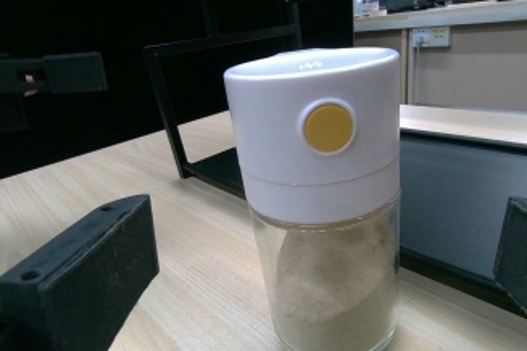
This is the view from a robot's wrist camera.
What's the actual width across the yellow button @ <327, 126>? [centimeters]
1.5 cm
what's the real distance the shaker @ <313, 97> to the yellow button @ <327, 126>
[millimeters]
10 mm
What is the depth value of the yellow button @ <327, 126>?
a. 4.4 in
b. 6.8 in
a.
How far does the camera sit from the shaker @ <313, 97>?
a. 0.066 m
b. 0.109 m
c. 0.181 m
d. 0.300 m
b.
